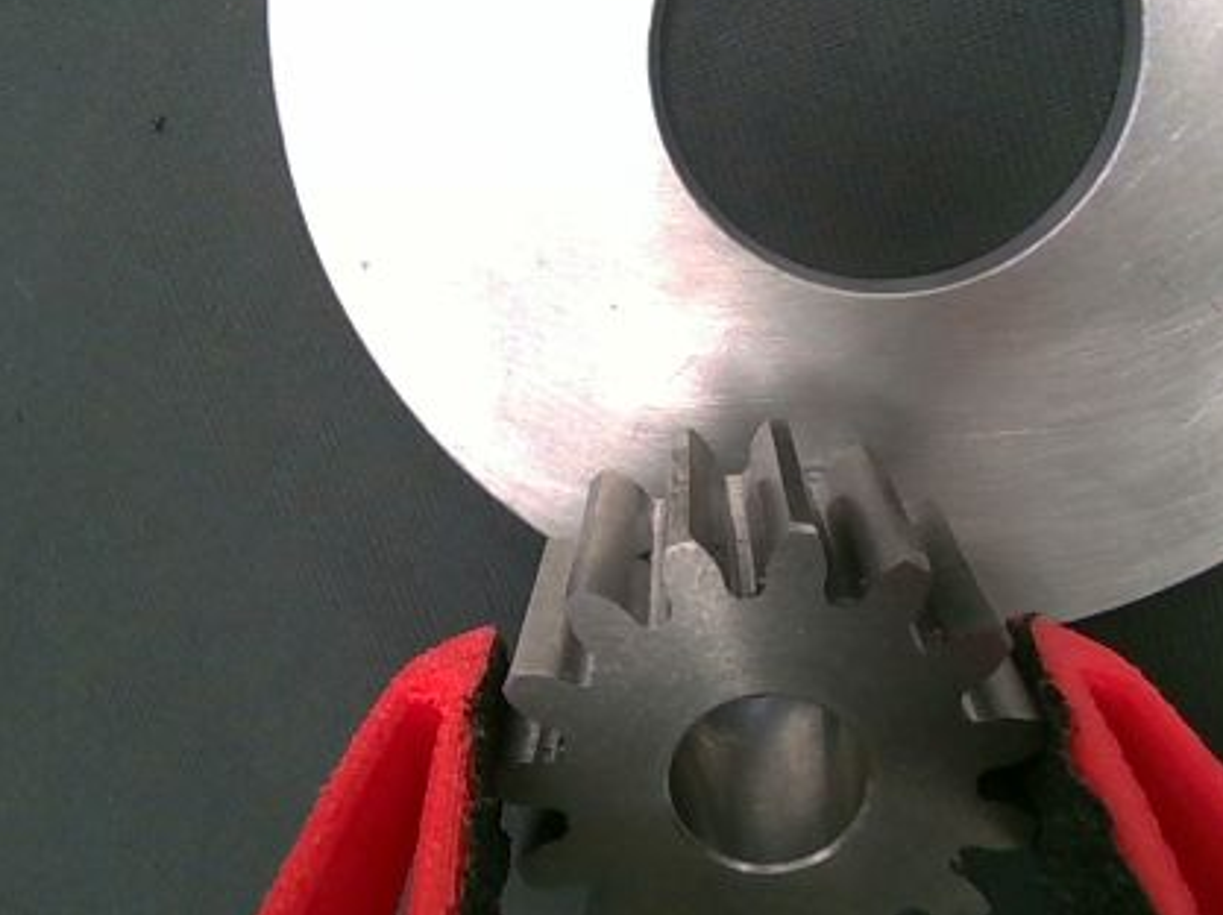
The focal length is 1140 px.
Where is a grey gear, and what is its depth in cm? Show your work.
Position in the image: (761, 626)
Opposite edges: (512, 676), (1040, 733)
Apparent size = √((1040 − 512)² + (733 − 676)²) = 531 px
Actual size ≈ 4.0 cm
Distance from the camera = focal length × actual size ÷ apparent size = 1140 × 4.0 ÷ 531 = 8.6 cm
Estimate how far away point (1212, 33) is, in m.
0.12
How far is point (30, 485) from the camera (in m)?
0.16
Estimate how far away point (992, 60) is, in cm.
12.4
